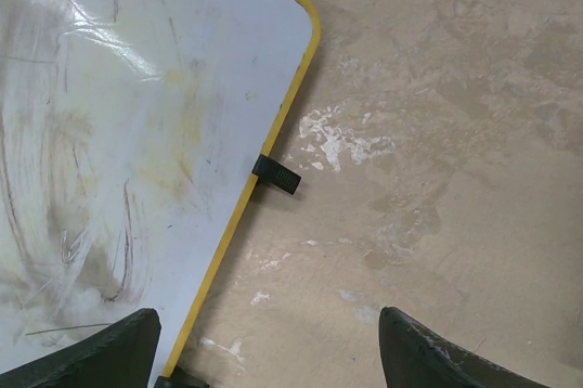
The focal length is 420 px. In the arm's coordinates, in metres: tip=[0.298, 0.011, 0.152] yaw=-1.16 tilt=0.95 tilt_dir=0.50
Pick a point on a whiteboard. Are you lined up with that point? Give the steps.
Whiteboard: at (102, 145)
Going straight down, the gripper lands at: (299, 305)
Gap right in the image ≈ -0.100 m
Gap up in the image ≈ 0.087 m
Image right, in the arm's axes = (cos(yaw), sin(yaw)) = (cos(-1.16), sin(-1.16)) = (0.399, -0.917)
Image up, in the arm's axes = (-sin(yaw), cos(yaw)) = (0.917, 0.399)
Move = gap right × image right + gap up × image up = -0.100 × (0.399, -0.917) + 0.087 × (0.917, 0.399) = (0.040, 0.126) m
Target = tip + move = (0.298, 0.011) + (0.040, 0.126) = (0.338, 0.137) m
Distance to move = √(0.040² + 0.126²) = 0.132 m
Lined up (within 0.02 m)? 0.132 ≥ 0.02, so no
